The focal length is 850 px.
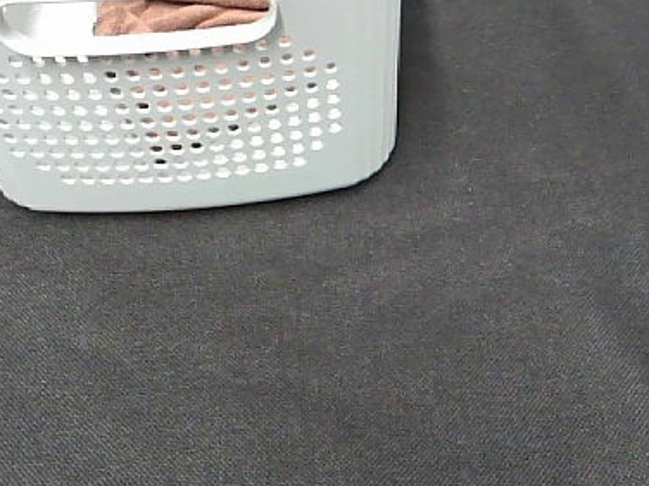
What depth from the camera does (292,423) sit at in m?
0.40

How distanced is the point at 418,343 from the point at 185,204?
154mm

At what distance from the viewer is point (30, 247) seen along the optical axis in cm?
48.0

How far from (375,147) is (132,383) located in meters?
0.18

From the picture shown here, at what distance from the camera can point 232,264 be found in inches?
18.10

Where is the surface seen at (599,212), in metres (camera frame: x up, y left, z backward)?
(0.016, -0.149, -0.459)

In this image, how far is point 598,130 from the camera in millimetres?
499

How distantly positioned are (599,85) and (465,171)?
0.11 m

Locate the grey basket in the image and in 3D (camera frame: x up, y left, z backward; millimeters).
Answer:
(201,111), at (65, 61, -417)

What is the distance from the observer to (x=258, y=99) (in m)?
0.41

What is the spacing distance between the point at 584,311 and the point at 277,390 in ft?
0.51

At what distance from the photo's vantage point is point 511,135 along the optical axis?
0.50m

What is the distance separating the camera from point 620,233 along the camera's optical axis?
0.45 m

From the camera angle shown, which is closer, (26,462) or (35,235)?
(26,462)

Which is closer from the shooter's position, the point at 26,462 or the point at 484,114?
the point at 26,462

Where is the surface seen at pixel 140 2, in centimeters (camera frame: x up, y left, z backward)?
(11.0, 8.4, -38.8)

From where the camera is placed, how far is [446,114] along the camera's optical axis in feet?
1.70
